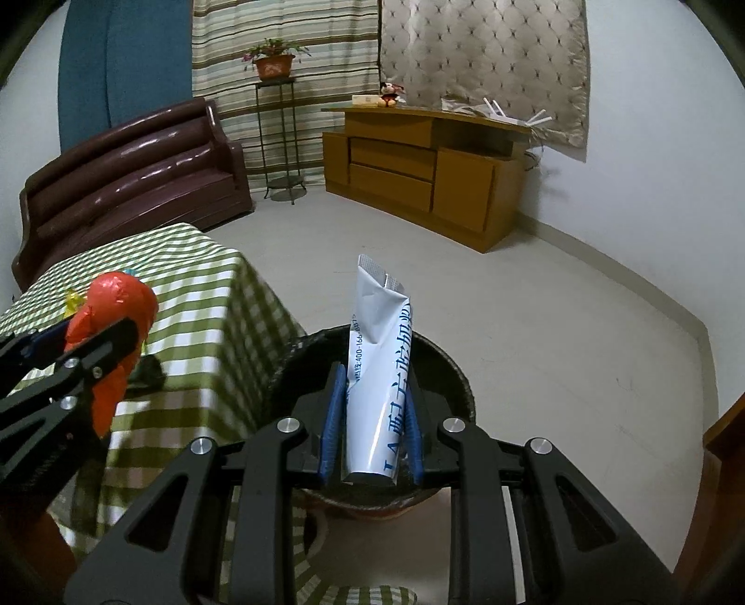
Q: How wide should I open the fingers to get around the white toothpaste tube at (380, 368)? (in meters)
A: 0.024 m
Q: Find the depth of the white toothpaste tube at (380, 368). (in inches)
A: 4.2 in
